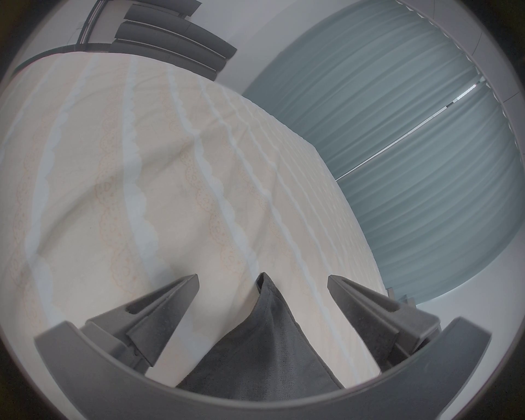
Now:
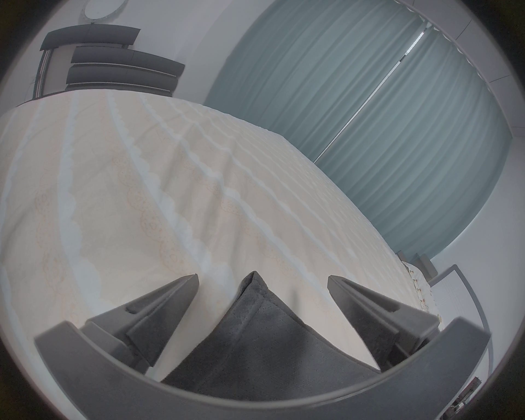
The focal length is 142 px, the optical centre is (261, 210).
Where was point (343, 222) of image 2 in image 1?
[349, 250]
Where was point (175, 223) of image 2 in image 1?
[235, 232]
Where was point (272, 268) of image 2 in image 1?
[293, 280]
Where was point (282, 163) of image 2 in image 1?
[312, 181]
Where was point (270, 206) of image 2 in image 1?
[298, 225]
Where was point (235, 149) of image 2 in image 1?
[277, 161]
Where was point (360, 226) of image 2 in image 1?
[362, 256]
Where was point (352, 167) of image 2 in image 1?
[371, 195]
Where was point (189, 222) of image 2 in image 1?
[245, 233]
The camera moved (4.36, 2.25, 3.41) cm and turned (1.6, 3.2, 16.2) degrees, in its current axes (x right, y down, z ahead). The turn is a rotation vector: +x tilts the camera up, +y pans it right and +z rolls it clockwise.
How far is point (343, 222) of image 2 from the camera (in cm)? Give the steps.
Match in image 1: (349, 250)
Lens distortion: too large to triangulate
Depth ≈ 38.1 cm
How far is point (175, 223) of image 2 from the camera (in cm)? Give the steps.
Match in image 1: (235, 232)
Lens distortion: too large to triangulate
Depth ≈ 10.2 cm
